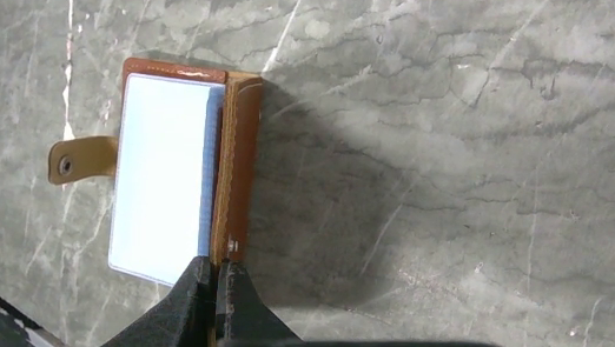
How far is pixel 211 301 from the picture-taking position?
0.353 feet

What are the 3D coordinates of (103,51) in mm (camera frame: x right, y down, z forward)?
(-107, -64, 258)

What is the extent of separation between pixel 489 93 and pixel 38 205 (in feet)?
0.871

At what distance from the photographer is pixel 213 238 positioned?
185mm

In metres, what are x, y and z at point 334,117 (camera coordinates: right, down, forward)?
(0.009, -0.021, 0.197)

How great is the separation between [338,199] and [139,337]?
0.125 m

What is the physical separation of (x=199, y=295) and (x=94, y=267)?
202 millimetres

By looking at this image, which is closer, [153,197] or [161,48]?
[153,197]

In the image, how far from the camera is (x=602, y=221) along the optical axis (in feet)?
0.520

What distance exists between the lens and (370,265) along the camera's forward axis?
195mm

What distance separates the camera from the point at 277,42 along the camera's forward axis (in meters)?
0.206

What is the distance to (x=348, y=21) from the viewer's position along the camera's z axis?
19.1 cm

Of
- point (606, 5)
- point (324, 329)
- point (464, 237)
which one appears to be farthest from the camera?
point (324, 329)

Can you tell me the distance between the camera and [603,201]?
6.21 inches

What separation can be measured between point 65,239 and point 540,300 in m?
0.251

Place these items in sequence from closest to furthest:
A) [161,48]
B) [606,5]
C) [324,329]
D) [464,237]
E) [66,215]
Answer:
[606,5] → [464,237] → [324,329] → [161,48] → [66,215]

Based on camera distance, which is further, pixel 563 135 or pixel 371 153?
pixel 371 153

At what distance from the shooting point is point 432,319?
185 mm

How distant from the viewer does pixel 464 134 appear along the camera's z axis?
175 mm

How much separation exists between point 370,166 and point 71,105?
0.180 m

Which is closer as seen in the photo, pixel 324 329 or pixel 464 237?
pixel 464 237

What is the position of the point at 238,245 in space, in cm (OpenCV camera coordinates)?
(-3.0, 3.1, 21.6)

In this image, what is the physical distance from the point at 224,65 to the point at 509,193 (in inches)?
4.83
